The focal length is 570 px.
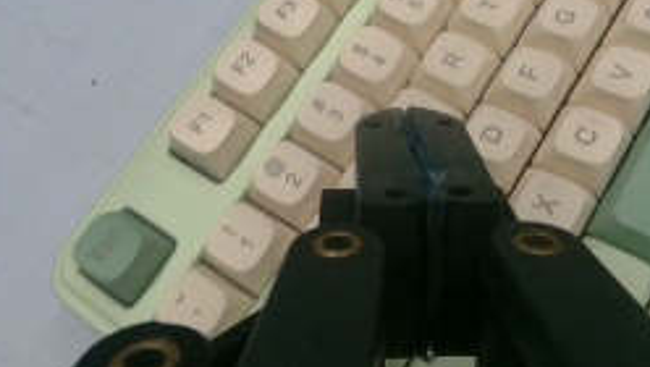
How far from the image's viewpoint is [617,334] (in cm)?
5.8

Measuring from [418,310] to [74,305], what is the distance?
101 mm

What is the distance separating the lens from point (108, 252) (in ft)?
0.460

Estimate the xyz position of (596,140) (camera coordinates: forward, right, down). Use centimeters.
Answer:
(12.4, 6.1, -1.0)

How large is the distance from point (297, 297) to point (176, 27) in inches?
6.94

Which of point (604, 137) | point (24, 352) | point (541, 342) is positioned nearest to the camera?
point (541, 342)

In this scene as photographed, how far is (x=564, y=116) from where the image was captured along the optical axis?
13.0cm

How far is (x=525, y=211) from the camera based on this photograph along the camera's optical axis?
12.3 cm

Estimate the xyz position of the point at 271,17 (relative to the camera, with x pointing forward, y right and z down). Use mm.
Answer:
(154, -14, -44)

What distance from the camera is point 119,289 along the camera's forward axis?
0.462ft

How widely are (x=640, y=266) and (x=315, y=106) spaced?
0.271 feet

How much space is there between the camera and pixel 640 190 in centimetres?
11.8

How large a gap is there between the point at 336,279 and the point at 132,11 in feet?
0.635

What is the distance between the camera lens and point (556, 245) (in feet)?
0.244

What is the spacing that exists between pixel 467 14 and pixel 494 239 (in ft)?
0.285

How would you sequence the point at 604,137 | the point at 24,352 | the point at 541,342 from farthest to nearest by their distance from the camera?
1. the point at 24,352
2. the point at 604,137
3. the point at 541,342

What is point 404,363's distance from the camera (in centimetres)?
11.7

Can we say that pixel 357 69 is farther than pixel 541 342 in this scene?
Yes

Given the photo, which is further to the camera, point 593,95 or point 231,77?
point 231,77

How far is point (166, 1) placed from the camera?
0.743ft

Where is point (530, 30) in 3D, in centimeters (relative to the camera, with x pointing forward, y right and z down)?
(14.1, 5.2, -3.9)

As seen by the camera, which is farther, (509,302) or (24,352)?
(24,352)

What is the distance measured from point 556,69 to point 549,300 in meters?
0.086
